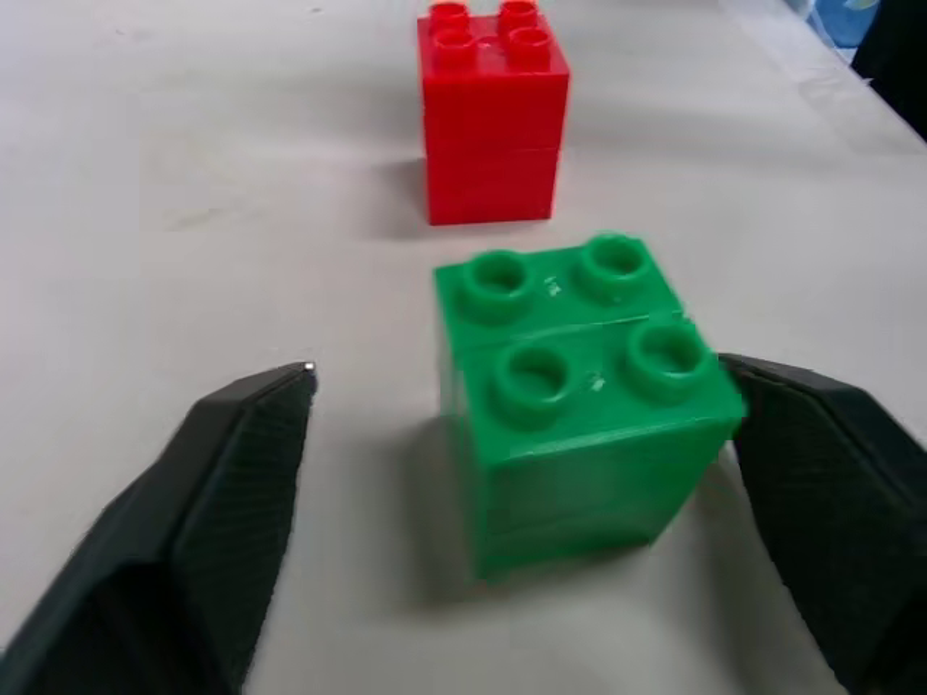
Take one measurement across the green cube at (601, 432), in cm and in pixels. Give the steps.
Physical span ≈ 4.7 cm
Edges: (573, 246), (619, 547)
Span in the image = √((619 - 573)² + (547 - 246)²) = 304 px
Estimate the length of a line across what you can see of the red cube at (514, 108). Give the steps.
Physical span ≈ 3.1 cm
Edges: (423, 113), (566, 106)
Span in the image = √((566 - 423)² + (113 - 106)²) = 143 px
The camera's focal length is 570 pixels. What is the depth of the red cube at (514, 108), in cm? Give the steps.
Depth = focal length × physical span / span in the image = 570 × 3.1 / 143 = 12.4 cm
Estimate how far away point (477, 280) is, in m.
0.082
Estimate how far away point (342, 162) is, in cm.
15.2
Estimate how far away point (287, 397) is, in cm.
8.8
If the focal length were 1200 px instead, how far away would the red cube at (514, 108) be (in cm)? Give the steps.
Depth = focal length × physical span / span in the image = 1200 × 3.1 / 143 = 26.0 cm
